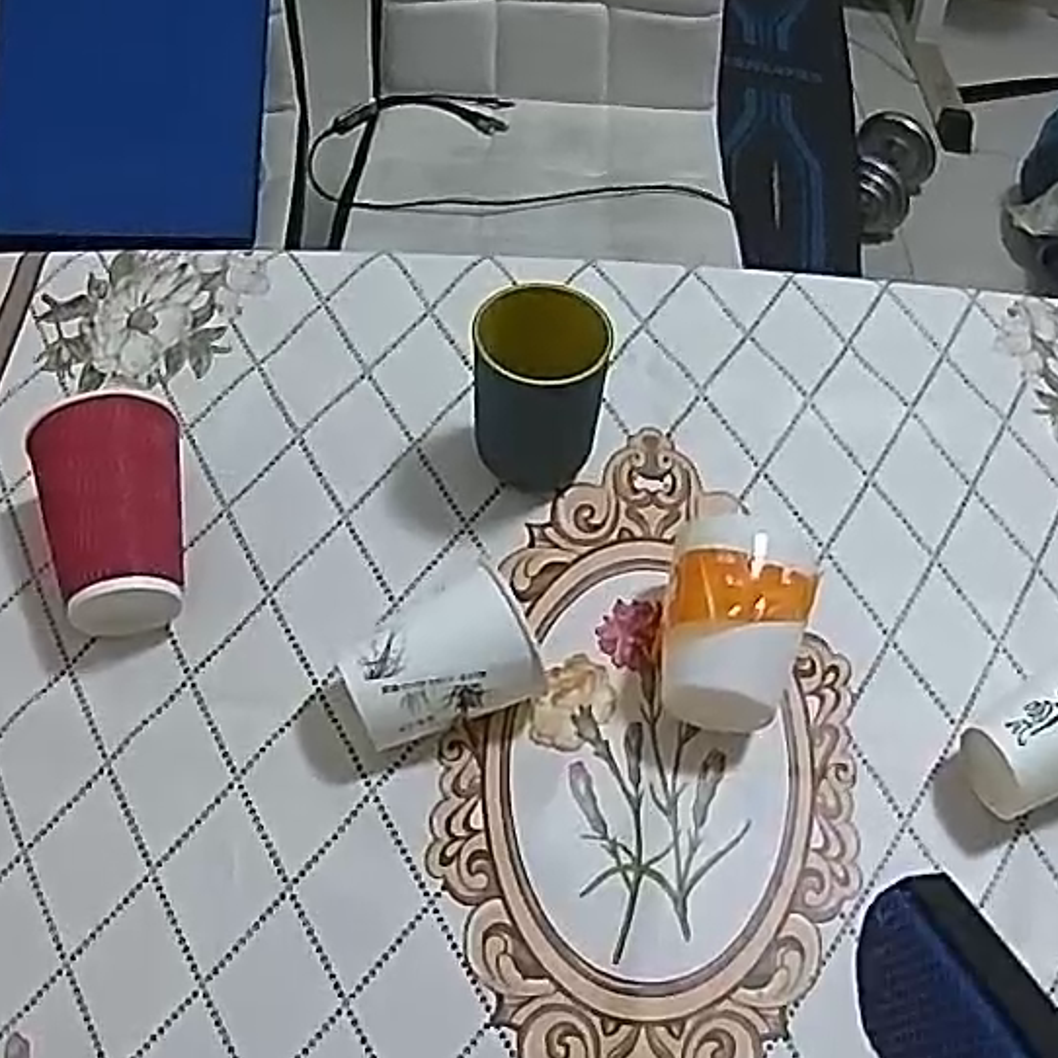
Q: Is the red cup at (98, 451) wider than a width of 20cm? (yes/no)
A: No
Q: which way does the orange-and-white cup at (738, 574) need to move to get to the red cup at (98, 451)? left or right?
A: Left
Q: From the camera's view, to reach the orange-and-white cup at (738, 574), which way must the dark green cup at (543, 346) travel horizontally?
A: Right
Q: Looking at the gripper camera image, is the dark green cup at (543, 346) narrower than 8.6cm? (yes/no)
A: Yes
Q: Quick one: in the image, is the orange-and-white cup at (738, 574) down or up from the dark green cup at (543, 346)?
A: Down
